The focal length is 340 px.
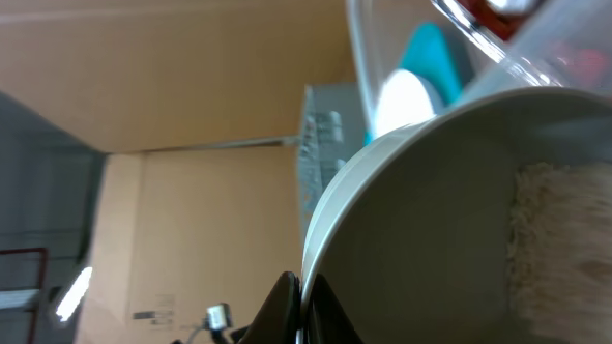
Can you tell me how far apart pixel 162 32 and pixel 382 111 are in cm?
42.1

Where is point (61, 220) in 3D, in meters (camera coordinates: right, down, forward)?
(-1.505, 0.296, 2.034)

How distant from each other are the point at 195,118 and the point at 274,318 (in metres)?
0.874

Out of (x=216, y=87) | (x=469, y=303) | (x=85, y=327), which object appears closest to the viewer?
(x=469, y=303)

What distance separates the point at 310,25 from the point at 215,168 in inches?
22.16

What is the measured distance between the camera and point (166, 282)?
0.911 m

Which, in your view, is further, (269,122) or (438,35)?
(269,122)

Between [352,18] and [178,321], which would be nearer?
[352,18]

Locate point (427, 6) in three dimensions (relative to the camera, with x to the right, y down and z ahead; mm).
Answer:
(111, -152, 307)

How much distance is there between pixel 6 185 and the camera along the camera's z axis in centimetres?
187.1

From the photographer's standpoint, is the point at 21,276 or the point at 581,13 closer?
the point at 581,13

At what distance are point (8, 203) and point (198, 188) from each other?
163.7 cm

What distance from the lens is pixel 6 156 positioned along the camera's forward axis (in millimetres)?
1872

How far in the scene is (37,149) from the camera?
2027 millimetres

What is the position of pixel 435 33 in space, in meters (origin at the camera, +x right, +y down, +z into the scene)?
(0.129, -0.138, 0.333)

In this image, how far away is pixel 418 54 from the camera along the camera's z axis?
37.9cm

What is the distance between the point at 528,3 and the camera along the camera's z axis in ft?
0.686

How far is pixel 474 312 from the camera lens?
0.134 meters

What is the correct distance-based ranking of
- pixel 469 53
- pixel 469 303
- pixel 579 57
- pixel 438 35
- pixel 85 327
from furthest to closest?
1. pixel 85 327
2. pixel 438 35
3. pixel 469 53
4. pixel 579 57
5. pixel 469 303

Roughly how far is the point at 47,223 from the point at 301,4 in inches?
86.46

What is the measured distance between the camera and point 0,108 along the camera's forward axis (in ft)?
6.050

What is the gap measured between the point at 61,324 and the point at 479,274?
218.5 centimetres

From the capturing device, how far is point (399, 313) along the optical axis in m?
0.127
